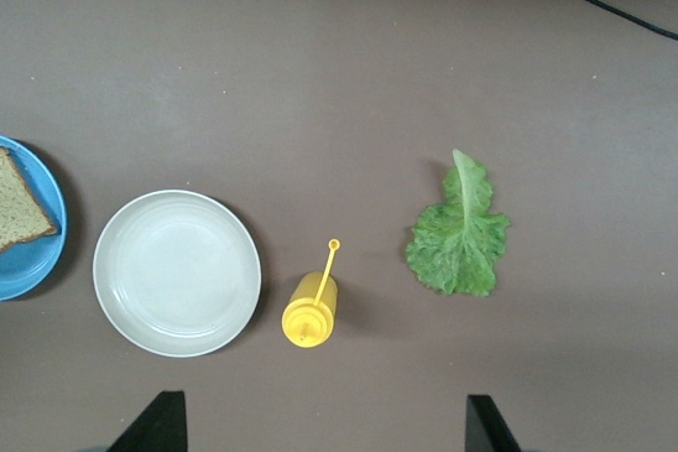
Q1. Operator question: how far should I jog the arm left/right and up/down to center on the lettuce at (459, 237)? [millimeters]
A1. 127 to the right / 7 up

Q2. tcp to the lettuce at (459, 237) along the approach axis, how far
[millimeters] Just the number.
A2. 392

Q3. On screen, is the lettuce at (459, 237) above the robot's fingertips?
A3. yes

